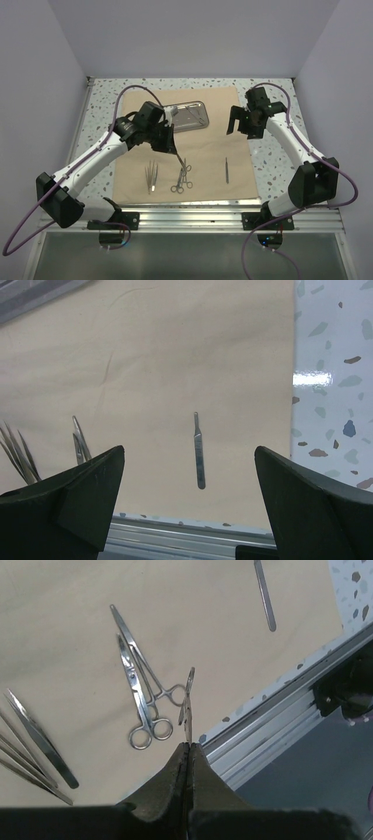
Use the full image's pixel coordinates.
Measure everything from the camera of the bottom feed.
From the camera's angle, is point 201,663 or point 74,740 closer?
point 74,740

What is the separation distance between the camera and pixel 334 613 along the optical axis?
425mm

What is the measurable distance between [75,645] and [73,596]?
4.5 cm

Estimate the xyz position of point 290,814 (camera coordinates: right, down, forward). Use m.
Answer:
(0.012, 0.014, 0.032)

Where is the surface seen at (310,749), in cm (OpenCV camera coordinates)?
(22.5, 9.1, 49.5)

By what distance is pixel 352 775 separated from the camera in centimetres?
58.6

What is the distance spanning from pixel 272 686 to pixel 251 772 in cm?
14.3

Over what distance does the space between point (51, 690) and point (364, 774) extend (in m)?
0.65

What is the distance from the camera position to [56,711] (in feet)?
0.97

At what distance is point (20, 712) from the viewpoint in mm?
281

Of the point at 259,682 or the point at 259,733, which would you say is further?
the point at 259,733

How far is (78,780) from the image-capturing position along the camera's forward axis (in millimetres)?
327

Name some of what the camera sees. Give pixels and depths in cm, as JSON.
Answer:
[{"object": "rail", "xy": [288, 703], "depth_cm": 43.7}, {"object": "held forceps", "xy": [189, 692], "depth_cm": 35.3}]

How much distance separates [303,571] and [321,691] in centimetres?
19.1

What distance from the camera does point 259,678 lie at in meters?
0.40

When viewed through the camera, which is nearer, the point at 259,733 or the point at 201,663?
the point at 201,663

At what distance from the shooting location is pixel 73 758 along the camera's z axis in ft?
1.04

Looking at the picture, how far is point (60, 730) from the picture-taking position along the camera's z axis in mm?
302
